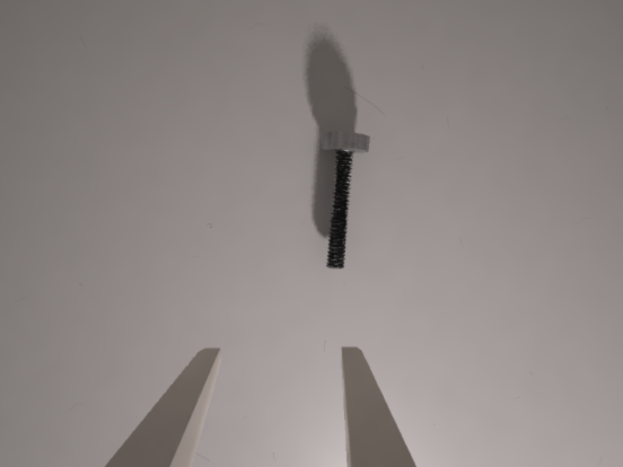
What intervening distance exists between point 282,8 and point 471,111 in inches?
3.61

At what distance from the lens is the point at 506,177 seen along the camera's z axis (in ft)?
0.547

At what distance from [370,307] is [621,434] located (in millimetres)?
169

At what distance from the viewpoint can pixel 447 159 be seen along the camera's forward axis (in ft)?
0.533

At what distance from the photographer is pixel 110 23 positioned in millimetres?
142

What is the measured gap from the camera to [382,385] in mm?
175

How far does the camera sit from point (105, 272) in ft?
0.506

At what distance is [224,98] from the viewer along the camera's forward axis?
14.9 cm

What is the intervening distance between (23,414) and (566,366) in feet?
0.844

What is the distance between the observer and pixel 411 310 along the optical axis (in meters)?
0.171

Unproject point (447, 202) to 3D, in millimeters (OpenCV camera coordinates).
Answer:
(63, -15, 165)

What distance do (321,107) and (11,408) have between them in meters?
0.181

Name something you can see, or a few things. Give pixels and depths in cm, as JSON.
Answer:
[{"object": "bolt", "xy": [343, 164], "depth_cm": 14.5}]

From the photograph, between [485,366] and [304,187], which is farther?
[485,366]

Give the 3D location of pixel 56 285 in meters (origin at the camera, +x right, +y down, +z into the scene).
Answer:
(-0.103, 0.021, 0.153)

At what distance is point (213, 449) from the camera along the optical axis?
17.0cm

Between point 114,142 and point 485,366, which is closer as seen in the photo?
point 114,142

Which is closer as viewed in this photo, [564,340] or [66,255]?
[66,255]
